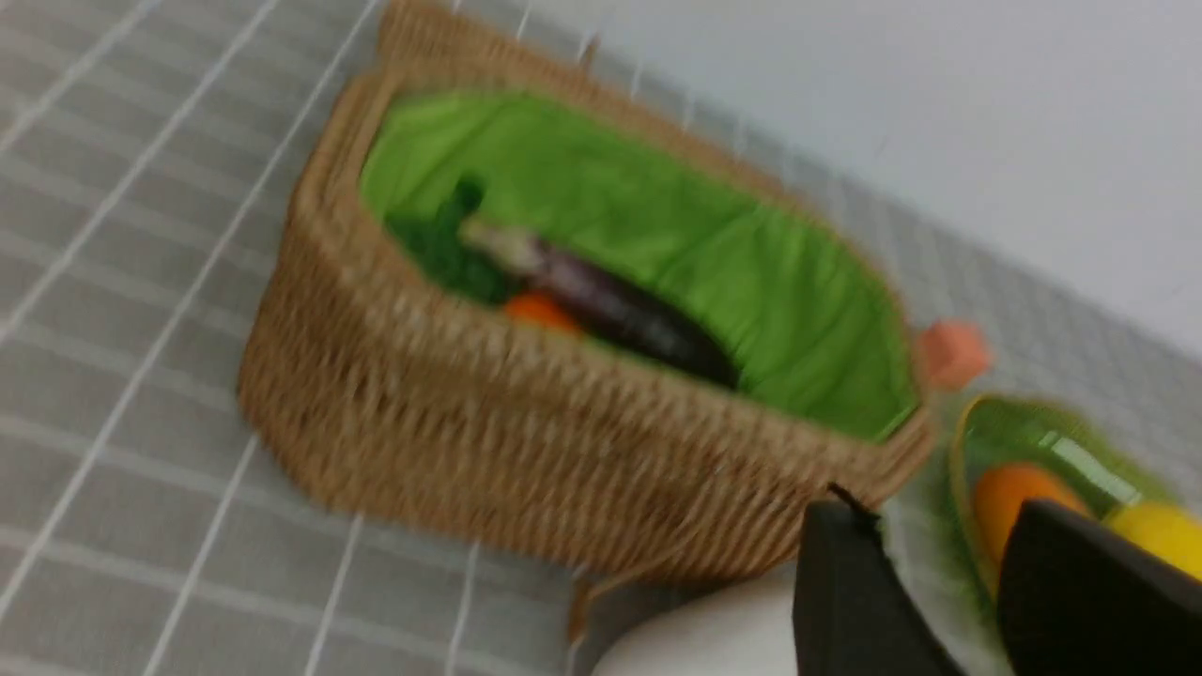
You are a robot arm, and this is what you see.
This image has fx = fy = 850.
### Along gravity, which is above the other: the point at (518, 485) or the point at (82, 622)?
Of the point at (518, 485) and the point at (82, 622), the point at (518, 485) is higher.

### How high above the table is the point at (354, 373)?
The point at (354, 373) is 8.8cm above the table.

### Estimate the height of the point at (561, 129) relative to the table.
Measured up from the table, the point at (561, 129) is at 11.7cm.

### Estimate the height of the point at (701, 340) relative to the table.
Measured up from the table, the point at (701, 340) is at 6.5cm.

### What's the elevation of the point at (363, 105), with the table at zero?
Measured up from the table, the point at (363, 105) is at 12.5cm.

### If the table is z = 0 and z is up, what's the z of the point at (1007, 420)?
The point at (1007, 420) is 3.0cm above the table.

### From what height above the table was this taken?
The camera is 31.9cm above the table.

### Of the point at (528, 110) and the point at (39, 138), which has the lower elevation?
The one that's lower is the point at (39, 138).

